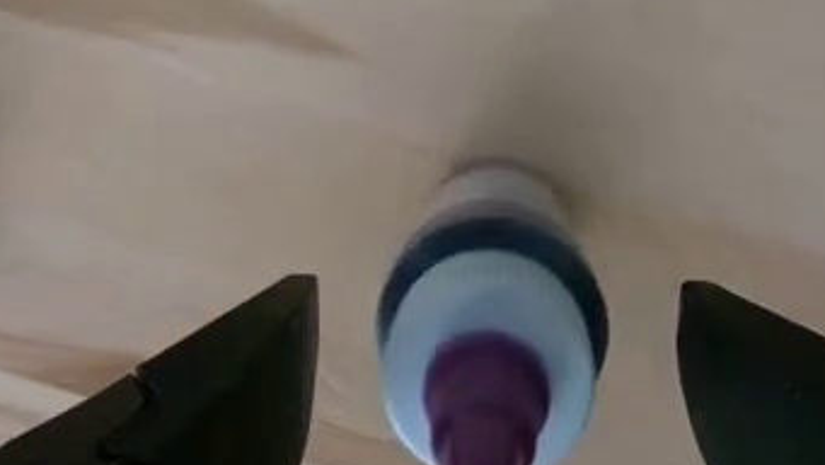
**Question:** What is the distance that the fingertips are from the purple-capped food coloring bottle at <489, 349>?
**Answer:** 1.5 centimetres

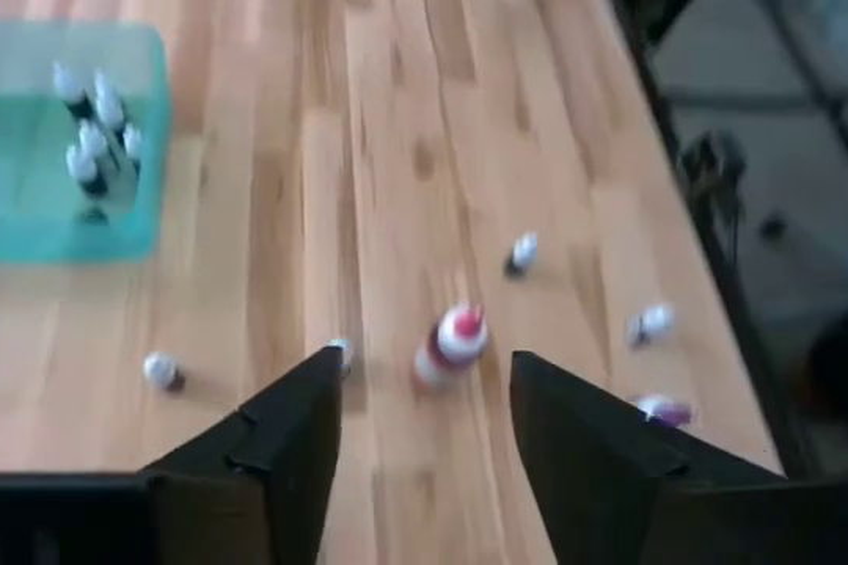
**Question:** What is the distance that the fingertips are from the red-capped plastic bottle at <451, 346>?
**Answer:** 19.4 centimetres

